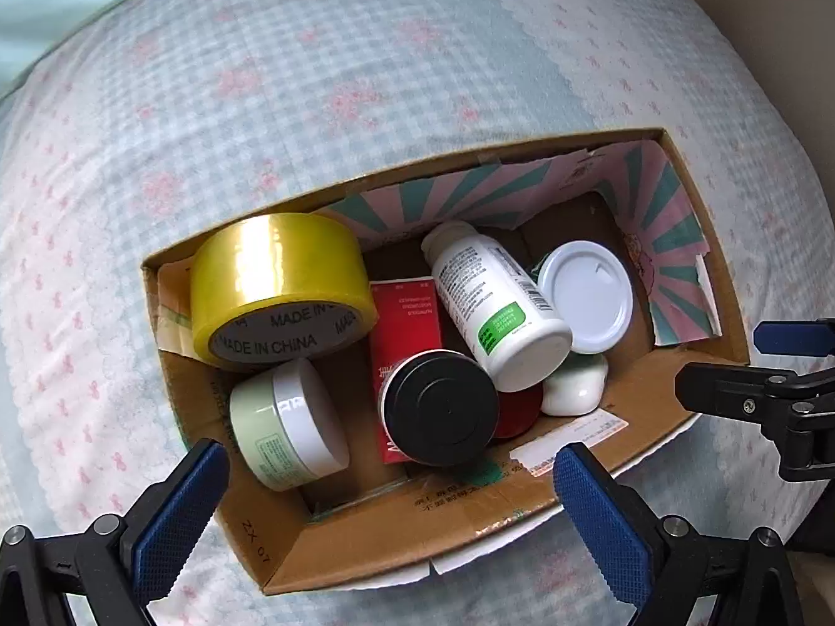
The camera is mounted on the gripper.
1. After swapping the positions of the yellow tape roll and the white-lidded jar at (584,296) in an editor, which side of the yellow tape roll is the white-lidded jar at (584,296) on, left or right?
left
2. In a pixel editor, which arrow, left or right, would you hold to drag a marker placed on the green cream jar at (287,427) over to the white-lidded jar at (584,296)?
right
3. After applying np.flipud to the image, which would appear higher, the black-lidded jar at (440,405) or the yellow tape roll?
the black-lidded jar
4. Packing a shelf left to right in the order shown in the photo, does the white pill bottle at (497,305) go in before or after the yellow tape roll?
after
